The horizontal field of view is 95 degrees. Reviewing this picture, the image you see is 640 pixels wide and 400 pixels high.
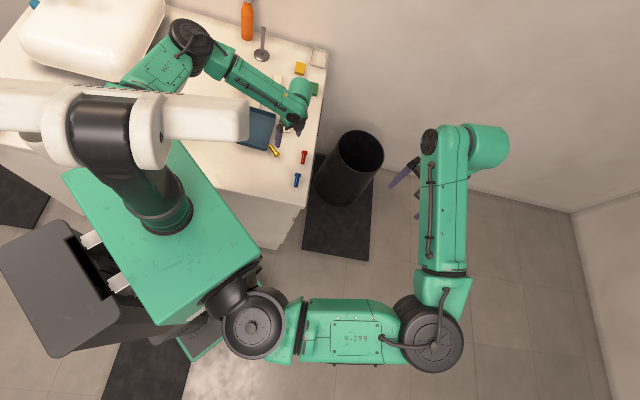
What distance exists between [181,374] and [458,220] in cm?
159.9

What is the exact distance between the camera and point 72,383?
1371 millimetres

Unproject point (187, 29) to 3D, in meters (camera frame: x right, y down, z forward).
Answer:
(-0.274, -0.352, 0.609)

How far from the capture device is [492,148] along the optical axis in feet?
1.42

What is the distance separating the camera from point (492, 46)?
1231mm

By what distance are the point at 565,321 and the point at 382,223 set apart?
4.958 ft

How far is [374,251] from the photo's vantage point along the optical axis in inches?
77.49

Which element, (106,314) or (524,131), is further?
(524,131)

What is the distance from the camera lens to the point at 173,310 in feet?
1.22

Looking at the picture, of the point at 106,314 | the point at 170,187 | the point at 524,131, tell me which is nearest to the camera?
the point at 170,187

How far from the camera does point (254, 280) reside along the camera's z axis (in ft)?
1.56

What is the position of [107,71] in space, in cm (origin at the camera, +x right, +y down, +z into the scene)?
(-70.3, -42.5, 97.4)

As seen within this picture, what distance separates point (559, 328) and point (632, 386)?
1.552 feet

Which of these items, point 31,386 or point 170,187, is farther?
point 31,386

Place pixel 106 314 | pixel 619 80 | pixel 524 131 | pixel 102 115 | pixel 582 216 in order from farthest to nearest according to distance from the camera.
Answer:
1. pixel 582 216
2. pixel 524 131
3. pixel 619 80
4. pixel 106 314
5. pixel 102 115

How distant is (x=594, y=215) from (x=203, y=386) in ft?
9.85

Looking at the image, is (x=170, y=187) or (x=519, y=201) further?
(x=519, y=201)

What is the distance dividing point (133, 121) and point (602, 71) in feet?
5.87

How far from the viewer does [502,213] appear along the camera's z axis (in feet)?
7.70

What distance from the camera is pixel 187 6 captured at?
48.72 inches

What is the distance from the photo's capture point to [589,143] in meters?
1.70

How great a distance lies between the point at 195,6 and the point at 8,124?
1287 mm

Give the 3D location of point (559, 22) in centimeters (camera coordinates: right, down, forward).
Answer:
(90.3, -66.9, 111.0)
